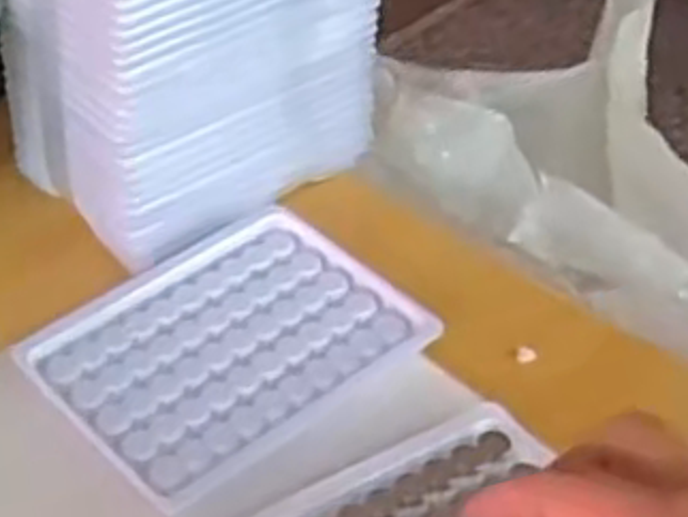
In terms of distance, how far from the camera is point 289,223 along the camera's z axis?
1.692ft

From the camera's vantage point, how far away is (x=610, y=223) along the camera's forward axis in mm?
619

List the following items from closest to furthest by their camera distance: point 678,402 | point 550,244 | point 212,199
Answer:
point 678,402
point 212,199
point 550,244

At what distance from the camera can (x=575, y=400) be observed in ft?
1.580

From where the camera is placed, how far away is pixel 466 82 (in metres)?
0.723

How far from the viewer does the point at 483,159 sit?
64.8 centimetres

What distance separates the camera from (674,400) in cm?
47.1

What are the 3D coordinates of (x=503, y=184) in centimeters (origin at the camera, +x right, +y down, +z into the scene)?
(7.9, -3.7, 64.5)

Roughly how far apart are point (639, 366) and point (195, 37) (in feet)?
0.675

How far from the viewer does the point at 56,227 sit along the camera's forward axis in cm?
57.0

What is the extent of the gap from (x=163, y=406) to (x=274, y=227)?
0.102 meters

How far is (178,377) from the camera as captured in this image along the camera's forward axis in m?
0.457

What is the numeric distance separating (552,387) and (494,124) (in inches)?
7.86

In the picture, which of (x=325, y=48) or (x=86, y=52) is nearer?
(x=86, y=52)

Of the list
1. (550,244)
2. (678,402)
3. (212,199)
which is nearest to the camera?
(678,402)

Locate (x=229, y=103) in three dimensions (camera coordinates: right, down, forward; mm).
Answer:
(-46, -63, 515)

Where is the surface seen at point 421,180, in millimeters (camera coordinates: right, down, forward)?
(39, -40, 654)

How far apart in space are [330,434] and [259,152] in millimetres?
145

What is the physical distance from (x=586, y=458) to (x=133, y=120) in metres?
0.217

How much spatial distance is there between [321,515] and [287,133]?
0.626ft

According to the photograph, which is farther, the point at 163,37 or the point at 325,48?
the point at 325,48

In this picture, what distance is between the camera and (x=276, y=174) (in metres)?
0.547

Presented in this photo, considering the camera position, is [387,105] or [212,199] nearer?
[212,199]
